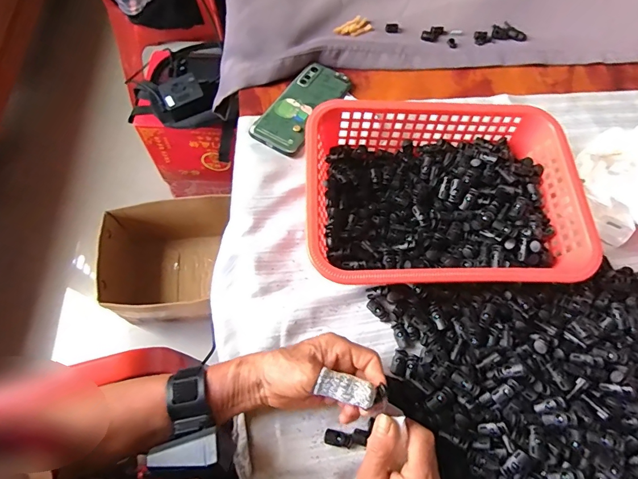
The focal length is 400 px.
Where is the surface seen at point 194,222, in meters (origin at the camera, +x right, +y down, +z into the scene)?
(-0.287, -0.040, 0.920)

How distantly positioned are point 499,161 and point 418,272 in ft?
0.59

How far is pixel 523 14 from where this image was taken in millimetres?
656

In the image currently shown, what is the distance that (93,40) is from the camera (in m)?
1.13

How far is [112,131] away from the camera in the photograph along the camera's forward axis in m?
1.12

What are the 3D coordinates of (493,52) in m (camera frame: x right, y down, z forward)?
(0.269, -0.289, 0.614)

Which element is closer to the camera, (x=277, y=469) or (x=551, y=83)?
(x=277, y=469)

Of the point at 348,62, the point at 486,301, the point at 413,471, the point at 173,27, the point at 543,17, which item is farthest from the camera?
the point at 173,27

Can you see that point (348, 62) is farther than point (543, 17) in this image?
No

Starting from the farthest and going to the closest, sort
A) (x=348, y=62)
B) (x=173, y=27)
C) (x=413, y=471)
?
(x=173, y=27), (x=348, y=62), (x=413, y=471)

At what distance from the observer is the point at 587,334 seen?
0.39 meters

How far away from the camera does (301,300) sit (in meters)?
0.44

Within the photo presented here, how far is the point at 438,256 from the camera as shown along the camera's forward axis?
439 mm

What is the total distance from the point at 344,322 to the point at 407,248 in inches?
4.27

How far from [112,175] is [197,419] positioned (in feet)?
3.16

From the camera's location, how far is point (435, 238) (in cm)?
45.5

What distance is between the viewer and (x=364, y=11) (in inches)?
25.09

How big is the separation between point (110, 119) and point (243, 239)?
0.87 m

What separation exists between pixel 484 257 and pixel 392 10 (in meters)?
0.45

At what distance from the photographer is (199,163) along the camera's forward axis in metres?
0.89

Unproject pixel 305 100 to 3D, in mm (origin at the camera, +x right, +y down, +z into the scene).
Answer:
(-18, -192, 551)

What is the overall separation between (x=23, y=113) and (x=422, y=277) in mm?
1063
